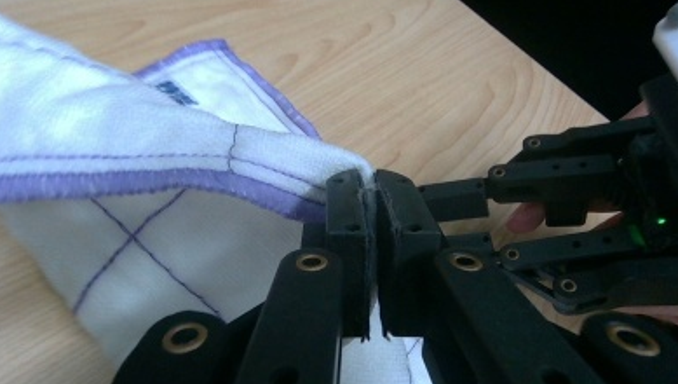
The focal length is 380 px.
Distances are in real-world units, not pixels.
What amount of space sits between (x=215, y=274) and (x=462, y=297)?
0.113m

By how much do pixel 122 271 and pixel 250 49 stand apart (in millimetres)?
158

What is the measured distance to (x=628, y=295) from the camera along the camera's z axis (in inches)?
5.34

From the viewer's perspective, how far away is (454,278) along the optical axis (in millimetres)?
67

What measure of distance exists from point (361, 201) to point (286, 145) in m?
0.044

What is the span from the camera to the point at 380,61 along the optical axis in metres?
0.277

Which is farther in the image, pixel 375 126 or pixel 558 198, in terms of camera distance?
pixel 375 126

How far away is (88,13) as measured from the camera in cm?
20.8

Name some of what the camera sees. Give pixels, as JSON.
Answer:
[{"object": "cloth", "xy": [93, 138]}]

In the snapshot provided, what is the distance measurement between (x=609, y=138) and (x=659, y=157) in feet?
0.079

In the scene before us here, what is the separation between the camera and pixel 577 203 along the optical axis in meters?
0.180

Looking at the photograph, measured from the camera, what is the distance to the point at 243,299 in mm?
150

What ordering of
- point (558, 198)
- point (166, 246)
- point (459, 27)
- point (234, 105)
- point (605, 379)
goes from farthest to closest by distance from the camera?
1. point (459, 27)
2. point (234, 105)
3. point (558, 198)
4. point (166, 246)
5. point (605, 379)

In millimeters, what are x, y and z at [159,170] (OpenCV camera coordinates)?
(-58, -7, 121)

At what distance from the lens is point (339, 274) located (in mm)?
68

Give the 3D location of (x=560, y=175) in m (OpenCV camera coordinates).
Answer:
(0.097, -0.007, 0.167)

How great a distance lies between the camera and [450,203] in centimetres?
18.4

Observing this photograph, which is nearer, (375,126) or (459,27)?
(375,126)
